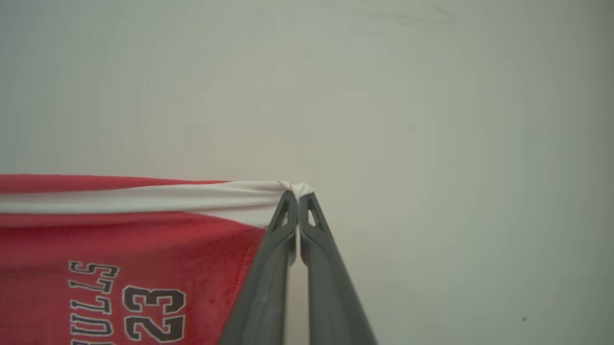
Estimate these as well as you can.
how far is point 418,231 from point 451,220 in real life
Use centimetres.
4.1 centimeters
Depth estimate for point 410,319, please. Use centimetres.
29.0 centimeters
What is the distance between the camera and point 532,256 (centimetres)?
27.9 centimeters
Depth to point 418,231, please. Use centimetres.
28.7 centimeters
